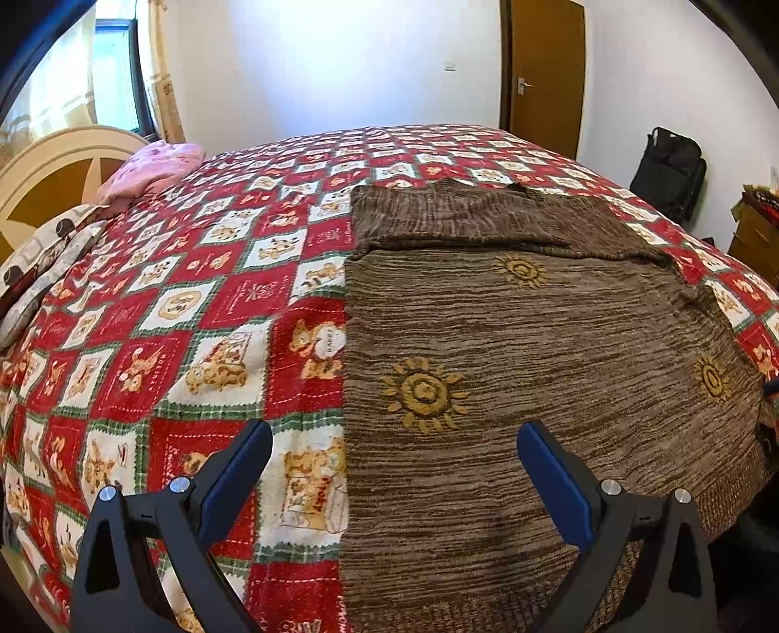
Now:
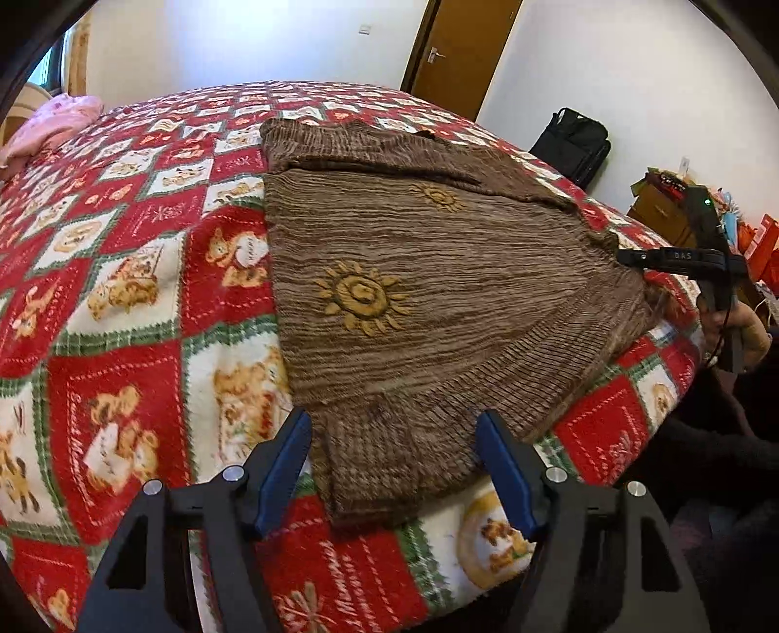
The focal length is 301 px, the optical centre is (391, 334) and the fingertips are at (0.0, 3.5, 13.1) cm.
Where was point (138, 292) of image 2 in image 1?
[228, 375]
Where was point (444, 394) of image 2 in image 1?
[485, 493]
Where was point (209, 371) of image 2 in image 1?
[281, 452]
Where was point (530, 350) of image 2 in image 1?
[588, 450]
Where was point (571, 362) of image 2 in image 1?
[632, 459]
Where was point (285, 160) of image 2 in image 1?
[366, 242]
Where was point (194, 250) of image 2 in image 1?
[278, 341]
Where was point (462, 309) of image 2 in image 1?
[524, 407]
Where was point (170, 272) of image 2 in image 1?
[257, 360]
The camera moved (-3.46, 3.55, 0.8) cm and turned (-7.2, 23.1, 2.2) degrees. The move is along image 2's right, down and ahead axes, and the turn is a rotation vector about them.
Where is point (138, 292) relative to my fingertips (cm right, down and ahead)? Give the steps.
Same point in image 1: (228, 375)
Lens distortion: too large to triangulate
Estimated depth ≈ 11.4 cm
Right of the camera ≈ -13.3 cm
Down from the camera ≈ -2.2 cm
From the fingertips = (right, down, depth) - fingertips = (-13.3, -2.2, 11.4) - (0.0, 3.5, 13.1) = (-13.3, -5.7, -1.7) cm
Would closing now pinch that exact spot? no
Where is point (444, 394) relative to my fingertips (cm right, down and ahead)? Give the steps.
Same point in image 1: (485, 493)
Lens distortion: too large to triangulate
Estimated depth ≈ 14.2 cm
Right of the camera = (x - centre x) * depth / focal length = (444 - 391) * 14.2 / 301 = 2.5 cm
Down from the camera = (y - centre y) * depth / focal length = (394 - 334) * 14.2 / 301 = 2.8 cm
From the fingertips = (right, down, depth) - fingertips = (2.5, 2.8, 14.2) - (0.0, 3.5, 13.1) = (2.5, -0.7, 1.1) cm
Would closing now pinch that exact spot? maybe
